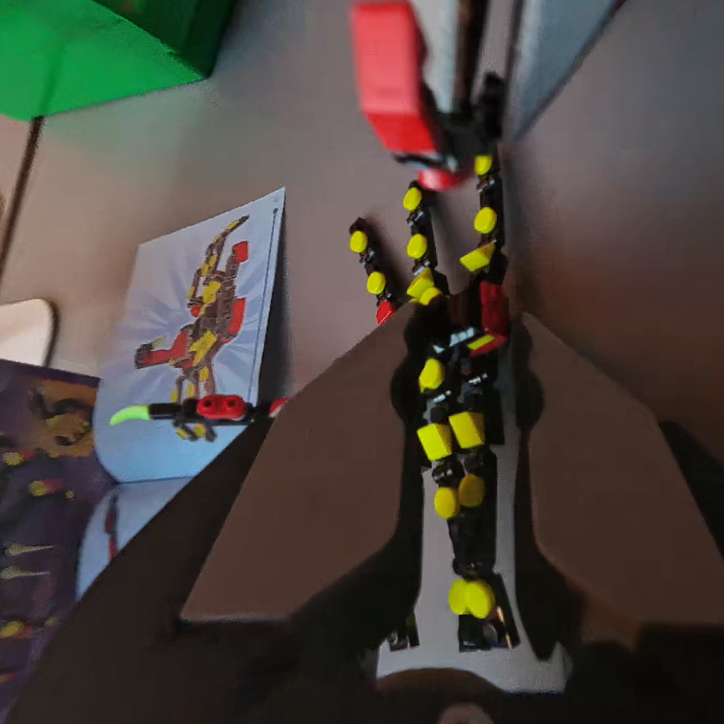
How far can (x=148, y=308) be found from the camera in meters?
0.30

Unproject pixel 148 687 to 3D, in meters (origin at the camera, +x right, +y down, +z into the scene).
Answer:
(-0.021, 0.034, 0.063)

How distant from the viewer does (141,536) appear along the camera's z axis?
0.08 m

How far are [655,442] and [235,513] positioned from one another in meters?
0.07

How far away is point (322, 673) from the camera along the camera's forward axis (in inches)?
2.36

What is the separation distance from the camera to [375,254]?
0.677ft

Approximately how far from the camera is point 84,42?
1.087 feet

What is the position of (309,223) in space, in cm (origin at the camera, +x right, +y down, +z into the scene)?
(-2.0, -6.3, 24.9)

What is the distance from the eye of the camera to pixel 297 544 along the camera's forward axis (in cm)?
7.6

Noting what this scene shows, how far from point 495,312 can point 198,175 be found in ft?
0.77

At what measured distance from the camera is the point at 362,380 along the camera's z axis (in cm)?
10.6

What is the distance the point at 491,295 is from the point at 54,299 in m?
0.34

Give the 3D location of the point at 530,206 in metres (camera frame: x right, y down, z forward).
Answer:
(0.059, -0.054, 0.176)

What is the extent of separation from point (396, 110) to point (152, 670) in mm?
73

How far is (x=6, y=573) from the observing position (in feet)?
0.83

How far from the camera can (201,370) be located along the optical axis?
0.848ft
